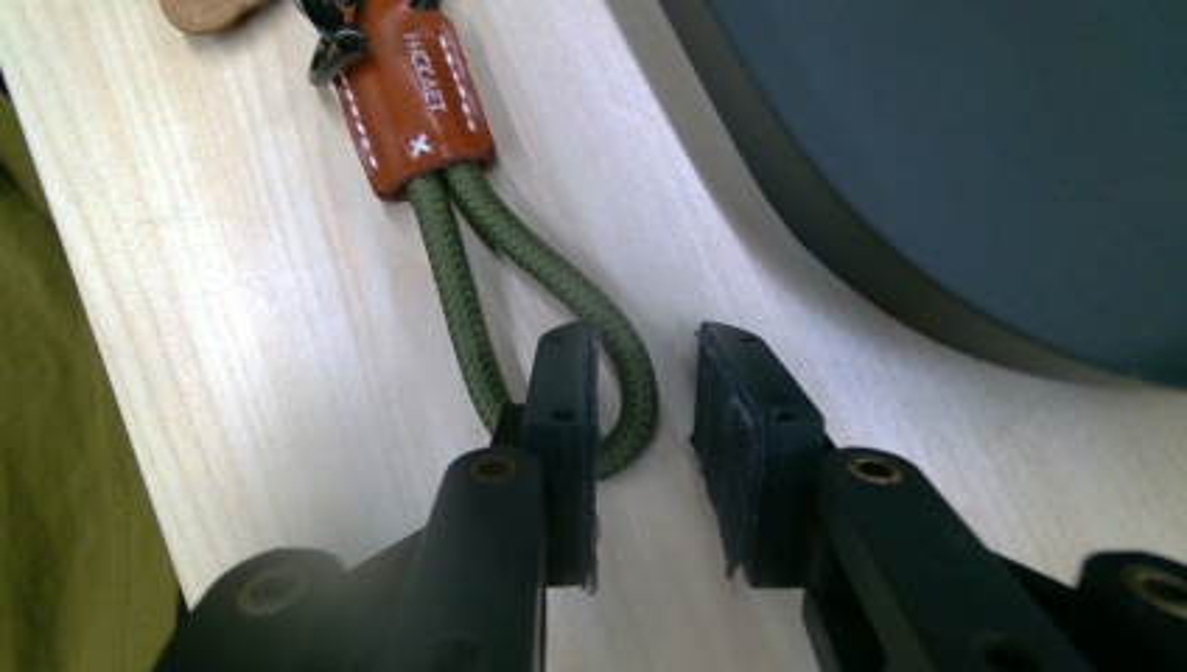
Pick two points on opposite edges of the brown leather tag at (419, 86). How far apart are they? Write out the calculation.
Real size ≈ 2.5 cm
Opposite edges: (346, 112), (465, 71)
Size in pixels = sqrt((465 - 346)^2 + (112 - 71)^2) = 126 px
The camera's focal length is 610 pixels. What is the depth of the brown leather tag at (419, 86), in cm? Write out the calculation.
Distance from the camera = focal length * real size / size in pixels = 610 * 2.5 / 126 = 12.1 cm
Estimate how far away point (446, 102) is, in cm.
11.5
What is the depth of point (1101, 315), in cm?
10.4
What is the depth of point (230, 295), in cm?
12.8
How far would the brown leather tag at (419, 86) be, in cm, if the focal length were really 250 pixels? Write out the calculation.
Distance from the camera = focal length * real size / size in pixels = 250 * 2.5 / 126 = 5.0 cm
